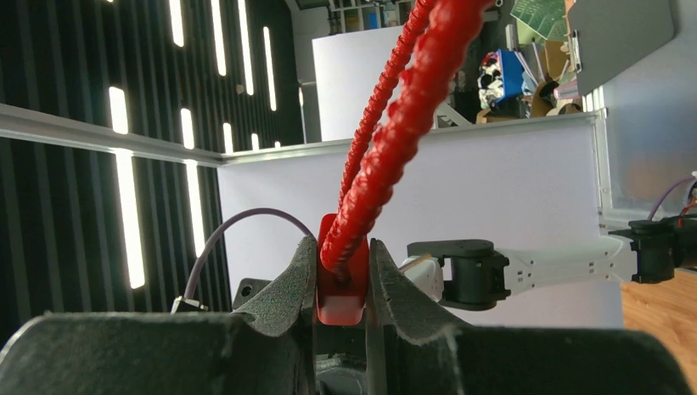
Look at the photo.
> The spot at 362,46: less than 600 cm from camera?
Yep.
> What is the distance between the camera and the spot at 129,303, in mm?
About 2118 mm from the camera.
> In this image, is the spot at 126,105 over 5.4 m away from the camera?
Nope.
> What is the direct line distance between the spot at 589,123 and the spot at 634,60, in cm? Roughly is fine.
They're about 18 cm apart.
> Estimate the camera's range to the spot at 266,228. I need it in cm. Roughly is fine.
94 cm from the camera.
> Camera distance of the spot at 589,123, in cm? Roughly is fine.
About 84 cm.
